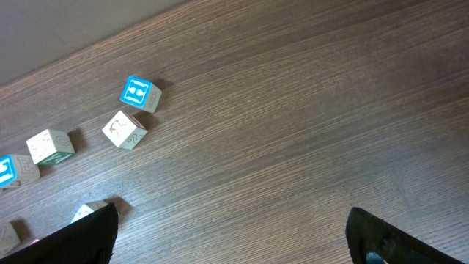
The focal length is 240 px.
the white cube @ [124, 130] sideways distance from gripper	5 inches to the left
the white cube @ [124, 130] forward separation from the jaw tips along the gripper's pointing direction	6 inches
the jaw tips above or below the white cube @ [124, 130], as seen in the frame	below
